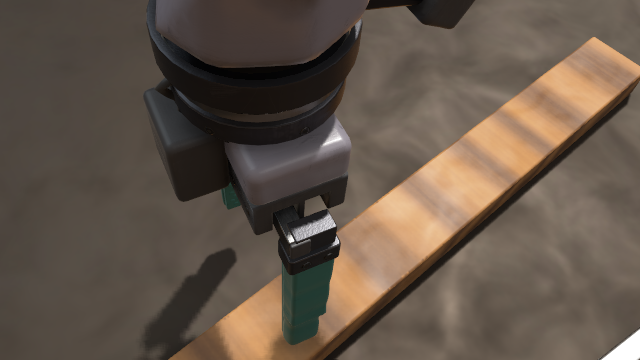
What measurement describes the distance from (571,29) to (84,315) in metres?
0.45

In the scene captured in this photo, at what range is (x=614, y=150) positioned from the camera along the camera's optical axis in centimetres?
46.1

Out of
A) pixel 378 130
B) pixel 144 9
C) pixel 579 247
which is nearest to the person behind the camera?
pixel 579 247

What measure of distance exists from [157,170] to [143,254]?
6.6 centimetres

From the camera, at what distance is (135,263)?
0.39m

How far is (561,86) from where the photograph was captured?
1.509 feet

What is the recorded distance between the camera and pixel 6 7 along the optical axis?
20.25 inches

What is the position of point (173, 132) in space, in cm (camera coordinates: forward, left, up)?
(21.4, 5.1, 1.7)

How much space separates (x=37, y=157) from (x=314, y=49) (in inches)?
12.83

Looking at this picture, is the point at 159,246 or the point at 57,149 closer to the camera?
the point at 159,246

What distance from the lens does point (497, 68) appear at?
0.50m

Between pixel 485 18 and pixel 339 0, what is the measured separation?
411mm

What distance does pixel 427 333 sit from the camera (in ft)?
1.22

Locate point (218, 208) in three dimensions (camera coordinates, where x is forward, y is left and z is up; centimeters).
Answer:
(41.4, 6.9, -1.9)

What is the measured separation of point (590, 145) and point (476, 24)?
5.81 inches

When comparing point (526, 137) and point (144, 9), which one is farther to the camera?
point (144, 9)

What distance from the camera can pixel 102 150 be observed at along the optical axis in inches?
17.16

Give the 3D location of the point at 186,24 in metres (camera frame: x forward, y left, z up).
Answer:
(0.163, 0.036, 0.041)

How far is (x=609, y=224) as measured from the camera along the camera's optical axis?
423 millimetres

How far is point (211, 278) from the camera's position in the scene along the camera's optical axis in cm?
38.4

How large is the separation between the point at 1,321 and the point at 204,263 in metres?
0.12

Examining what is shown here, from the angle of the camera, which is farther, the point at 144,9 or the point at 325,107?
the point at 144,9

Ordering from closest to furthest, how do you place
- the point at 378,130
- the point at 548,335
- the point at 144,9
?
1. the point at 548,335
2. the point at 378,130
3. the point at 144,9
